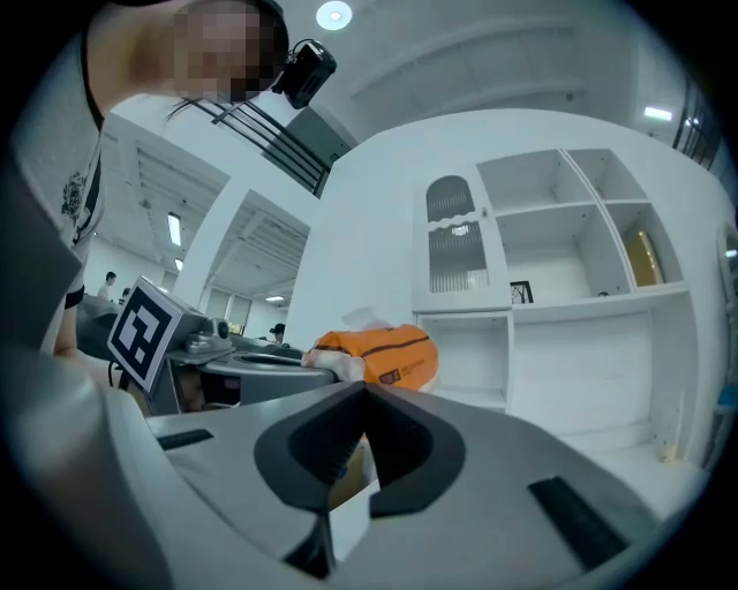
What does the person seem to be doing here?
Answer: They seem to be using a hand-held gripper to handle an item near a white shelving unit.
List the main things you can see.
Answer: Gripper jaws, orange package, white cabinet, square black-and-white marker, person, railing, ceiling lights.
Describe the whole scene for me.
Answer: A fisheye view looks past dark gripper jaws toward an orange package and a white cabinet with open shelves and a ribbed-glass door. A person with a blurred face and a head-mounted device leans in at upper left, above a square black-and-white marker. Behind them is a bright indoor space with a railing, ceiling lights and a few people in the distance.
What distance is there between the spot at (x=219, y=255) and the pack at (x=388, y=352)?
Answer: 3.89 meters
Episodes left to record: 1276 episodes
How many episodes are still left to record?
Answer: 1276 episodes
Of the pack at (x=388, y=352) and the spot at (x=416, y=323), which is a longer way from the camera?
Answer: The spot at (x=416, y=323)
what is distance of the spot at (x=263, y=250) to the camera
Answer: 2.49 meters
